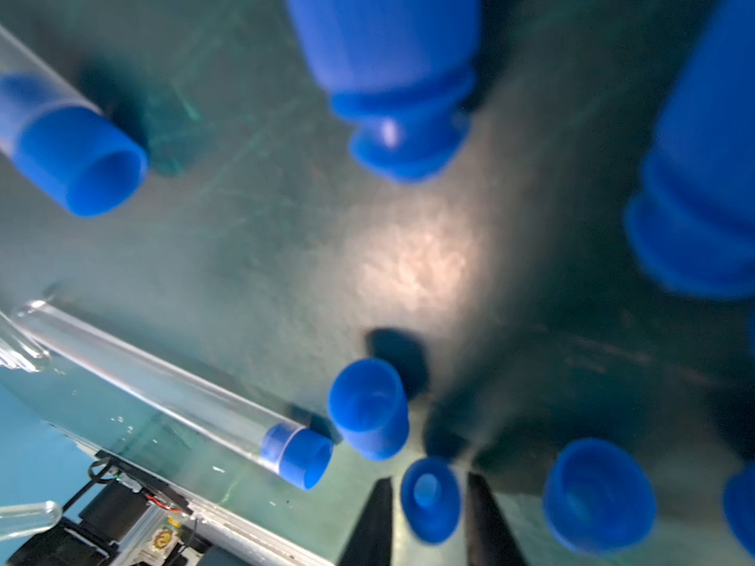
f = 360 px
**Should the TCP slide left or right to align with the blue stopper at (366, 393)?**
Hmm, left.

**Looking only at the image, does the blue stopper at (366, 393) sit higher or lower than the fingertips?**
In the image, the blue stopper at (366, 393) appears higher than the fingertips.

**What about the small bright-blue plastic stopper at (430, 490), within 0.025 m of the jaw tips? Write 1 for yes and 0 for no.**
1

